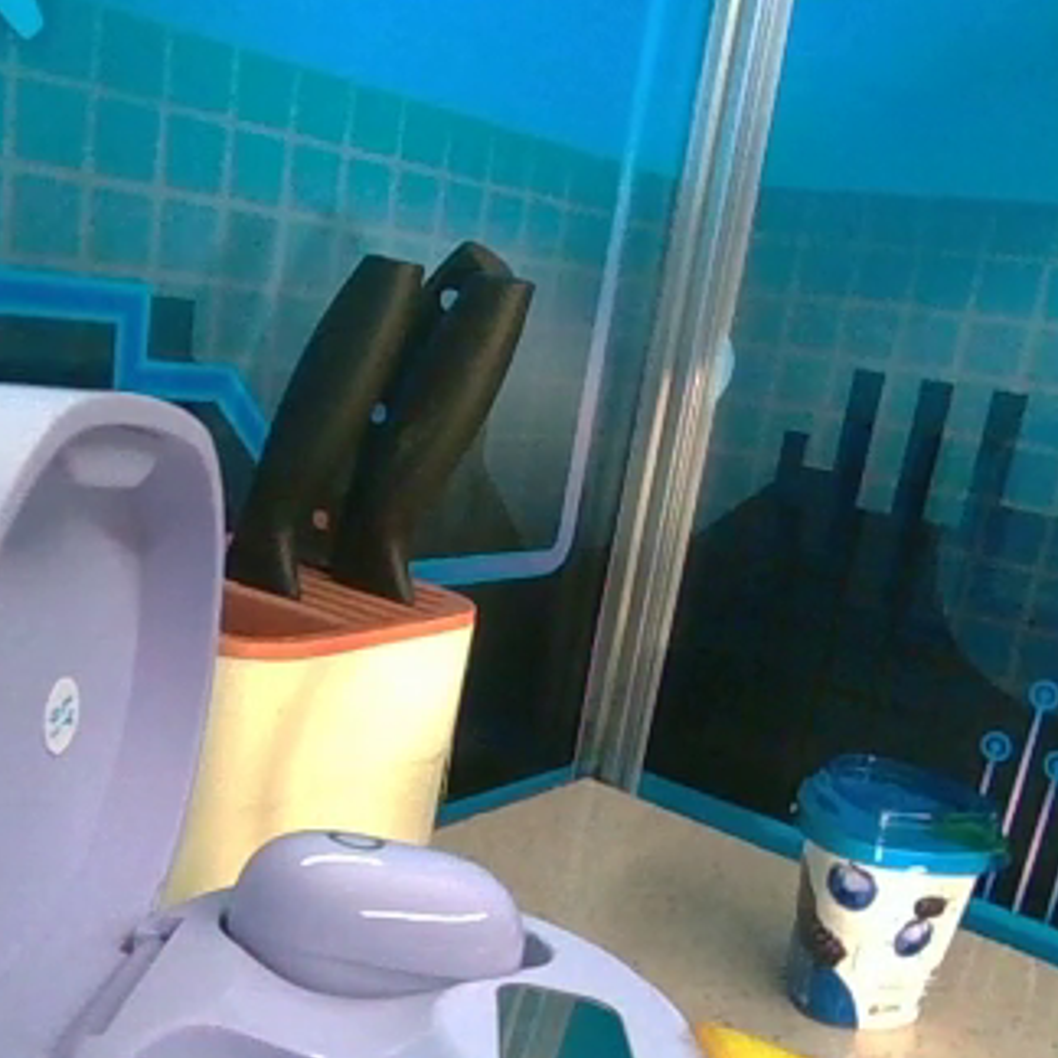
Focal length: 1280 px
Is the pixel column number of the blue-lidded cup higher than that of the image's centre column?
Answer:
yes
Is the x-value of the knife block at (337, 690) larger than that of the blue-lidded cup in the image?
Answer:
no
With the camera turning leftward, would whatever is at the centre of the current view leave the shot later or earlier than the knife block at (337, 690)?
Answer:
earlier
